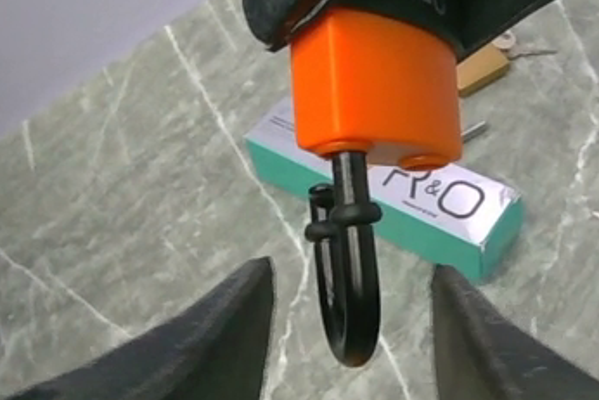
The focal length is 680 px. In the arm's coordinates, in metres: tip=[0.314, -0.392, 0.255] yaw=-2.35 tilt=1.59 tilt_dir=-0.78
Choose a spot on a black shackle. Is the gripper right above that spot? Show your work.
Black shackle: pixel (348, 300)
Where the gripper would land: (351, 278)
Gap right in the picture: about 0.003 m
Gap up in the picture: about -0.014 m
Picture right, in the arm's axes = (cos(yaw), sin(yaw)) = (cos(-2.35), sin(-2.35)) = (-0.703, -0.711)
Picture up, in the arm's axes = (-sin(yaw), cos(yaw)) = (0.711, -0.703)
Move = gap right * picture right + gap up * picture up = 0.003 * (-0.703, -0.711) + (-0.014) * (0.711, -0.703) = (-0.012, 0.008) m
New position = tip + move = (0.314, -0.392) + (-0.012, 0.008) = (0.302, -0.384) m
Length of the move = sqrt((-0.012)^2 + 0.008^2) = 0.014 m
Lined up (within 0.02 m)? 0.014 < 0.02, so yes
